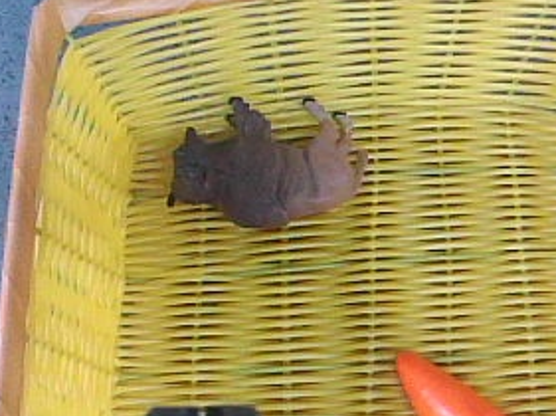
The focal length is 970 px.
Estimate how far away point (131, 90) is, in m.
0.45
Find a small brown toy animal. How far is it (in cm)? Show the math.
Position in the image: (268, 183)
Edges: (175, 163), (367, 163)
Apparent size = 367 - 175 = 192 px
True size ≈ 8.8 cm
Depth = focal length · true size / apparent size = 970 · 8.8 / 192 = 44.5 cm
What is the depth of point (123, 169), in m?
0.46
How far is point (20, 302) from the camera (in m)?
0.37
